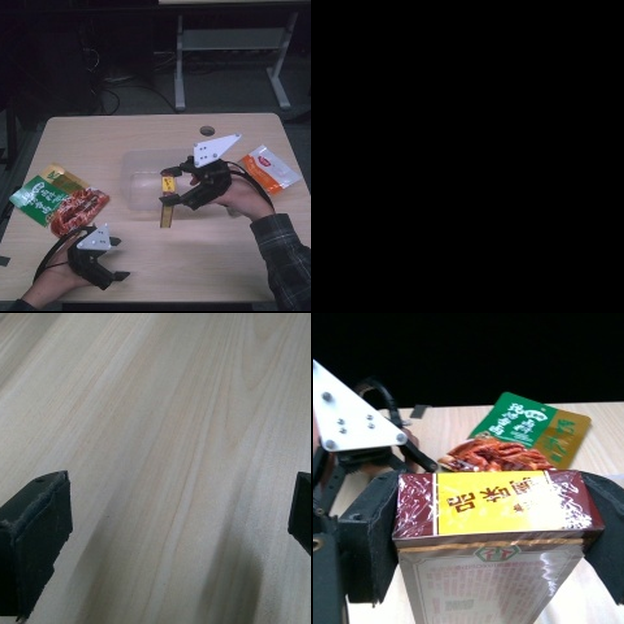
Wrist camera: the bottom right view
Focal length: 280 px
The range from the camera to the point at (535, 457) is 15.6 in.
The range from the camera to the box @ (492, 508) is 3.2 in.
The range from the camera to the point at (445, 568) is 3.4 in.
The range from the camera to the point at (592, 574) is 10.9 in.
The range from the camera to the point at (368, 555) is 2.6 in.
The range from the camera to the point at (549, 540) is 3.2 in.
